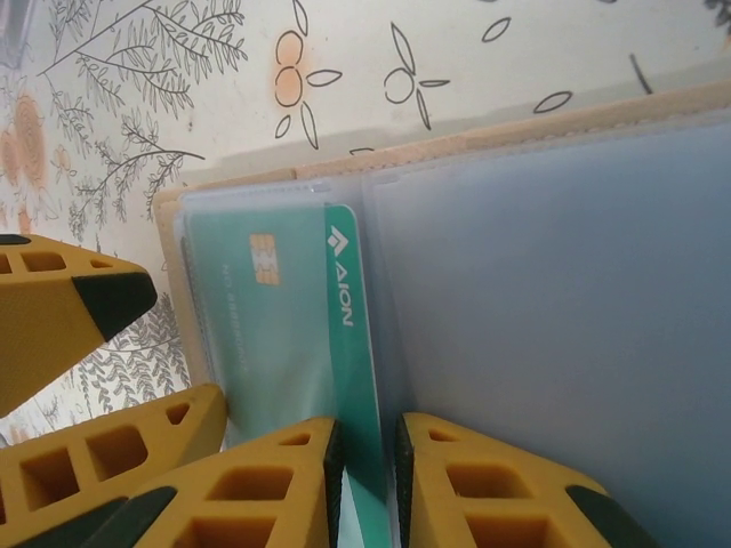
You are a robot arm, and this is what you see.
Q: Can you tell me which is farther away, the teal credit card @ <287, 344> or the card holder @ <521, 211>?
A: the teal credit card
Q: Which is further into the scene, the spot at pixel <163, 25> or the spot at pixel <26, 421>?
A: the spot at pixel <26, 421>
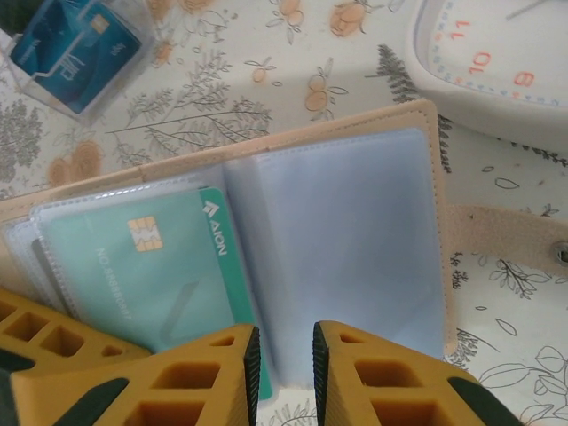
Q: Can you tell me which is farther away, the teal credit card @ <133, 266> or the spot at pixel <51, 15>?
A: the spot at pixel <51, 15>
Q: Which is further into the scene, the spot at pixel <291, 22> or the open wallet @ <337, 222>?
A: the spot at pixel <291, 22>
